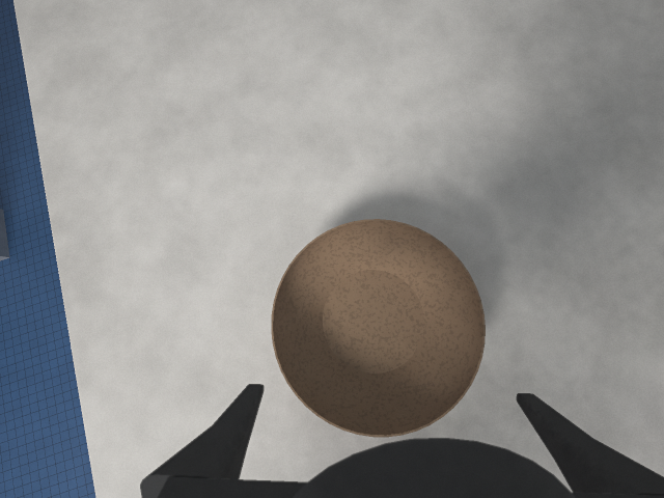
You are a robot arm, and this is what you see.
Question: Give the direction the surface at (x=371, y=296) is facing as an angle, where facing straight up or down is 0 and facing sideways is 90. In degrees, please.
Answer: ~0°

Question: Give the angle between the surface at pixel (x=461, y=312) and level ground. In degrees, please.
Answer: ~53°

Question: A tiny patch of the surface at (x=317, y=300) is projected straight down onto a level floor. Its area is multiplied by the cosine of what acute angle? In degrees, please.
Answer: ~36°

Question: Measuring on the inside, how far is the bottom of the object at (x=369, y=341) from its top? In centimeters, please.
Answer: ~3.2 cm

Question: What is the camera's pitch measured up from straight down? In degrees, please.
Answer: ~11°

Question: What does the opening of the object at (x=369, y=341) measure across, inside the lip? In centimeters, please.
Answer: ~11.6 cm

